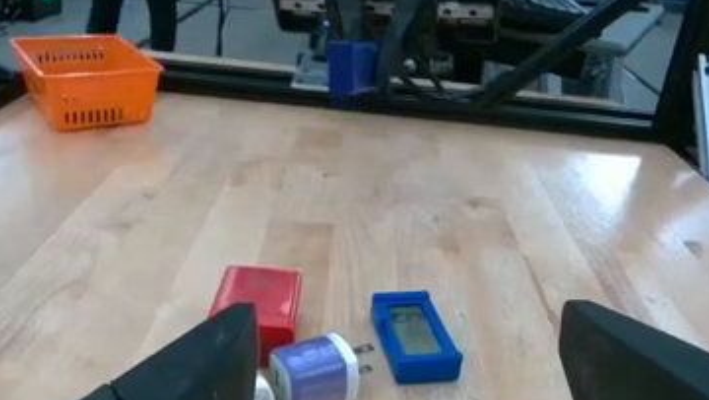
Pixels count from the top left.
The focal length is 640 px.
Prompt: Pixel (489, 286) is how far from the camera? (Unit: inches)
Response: Close to 17.0 in.

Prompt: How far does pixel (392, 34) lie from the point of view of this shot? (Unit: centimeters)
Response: It's about 47.4 cm away.

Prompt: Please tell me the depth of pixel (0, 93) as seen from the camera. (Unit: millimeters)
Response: It's 651 mm away.

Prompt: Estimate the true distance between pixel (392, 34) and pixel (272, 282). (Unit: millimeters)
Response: ~217 mm

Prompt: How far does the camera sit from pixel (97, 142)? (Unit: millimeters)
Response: I'd estimate 590 mm.

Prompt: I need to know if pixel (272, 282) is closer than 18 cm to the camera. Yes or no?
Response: No.

